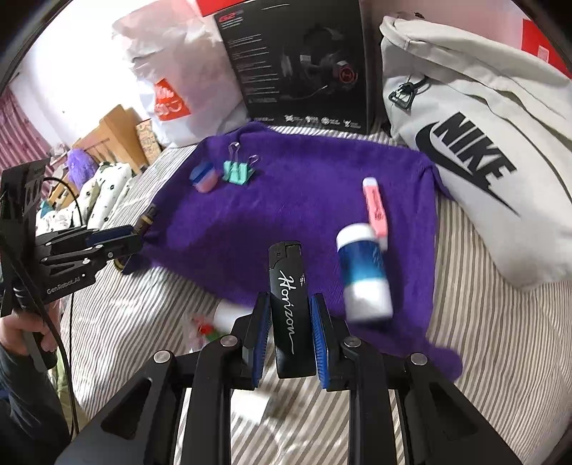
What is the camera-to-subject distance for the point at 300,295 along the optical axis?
0.117 meters

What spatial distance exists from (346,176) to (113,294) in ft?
1.192

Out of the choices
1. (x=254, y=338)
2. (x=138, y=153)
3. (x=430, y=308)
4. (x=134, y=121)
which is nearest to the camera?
(x=254, y=338)

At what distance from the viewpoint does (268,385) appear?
156 mm

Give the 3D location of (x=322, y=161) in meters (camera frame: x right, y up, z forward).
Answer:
(0.039, 0.101, 0.258)

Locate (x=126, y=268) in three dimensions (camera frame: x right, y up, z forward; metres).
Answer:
(-0.218, -0.033, 0.230)

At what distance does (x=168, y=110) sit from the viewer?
11.00 inches

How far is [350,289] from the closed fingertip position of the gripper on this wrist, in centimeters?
4.8

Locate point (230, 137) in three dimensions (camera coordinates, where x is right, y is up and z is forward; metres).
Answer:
(-0.088, 0.156, 0.289)

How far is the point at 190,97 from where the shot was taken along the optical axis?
0.265 metres

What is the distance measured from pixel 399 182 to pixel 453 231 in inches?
3.25

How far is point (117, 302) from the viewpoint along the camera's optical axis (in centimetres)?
23.1

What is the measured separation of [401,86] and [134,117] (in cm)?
91.0

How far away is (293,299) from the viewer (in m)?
0.117

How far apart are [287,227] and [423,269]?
13.7 centimetres

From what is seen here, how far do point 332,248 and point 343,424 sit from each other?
157 millimetres

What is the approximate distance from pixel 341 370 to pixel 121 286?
1.043 feet

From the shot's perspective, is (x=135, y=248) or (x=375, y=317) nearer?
(x=375, y=317)

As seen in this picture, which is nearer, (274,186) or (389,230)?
(389,230)

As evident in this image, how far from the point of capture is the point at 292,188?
25.2 centimetres

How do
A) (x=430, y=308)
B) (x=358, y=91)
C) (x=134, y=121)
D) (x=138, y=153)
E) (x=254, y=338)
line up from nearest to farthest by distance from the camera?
(x=254, y=338) < (x=430, y=308) < (x=358, y=91) < (x=134, y=121) < (x=138, y=153)

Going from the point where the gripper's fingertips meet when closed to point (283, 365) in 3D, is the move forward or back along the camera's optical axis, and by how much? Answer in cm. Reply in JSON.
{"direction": "back", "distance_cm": 2.8}

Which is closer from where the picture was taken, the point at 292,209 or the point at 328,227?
the point at 328,227

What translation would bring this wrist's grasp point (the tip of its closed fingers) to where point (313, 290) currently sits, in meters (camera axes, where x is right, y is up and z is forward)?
(0.019, -0.004, 0.057)

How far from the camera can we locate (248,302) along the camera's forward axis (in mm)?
160

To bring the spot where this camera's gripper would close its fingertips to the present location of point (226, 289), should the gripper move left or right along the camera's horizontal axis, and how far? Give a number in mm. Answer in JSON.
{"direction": "left", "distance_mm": 52}

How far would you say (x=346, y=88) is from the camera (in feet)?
0.772
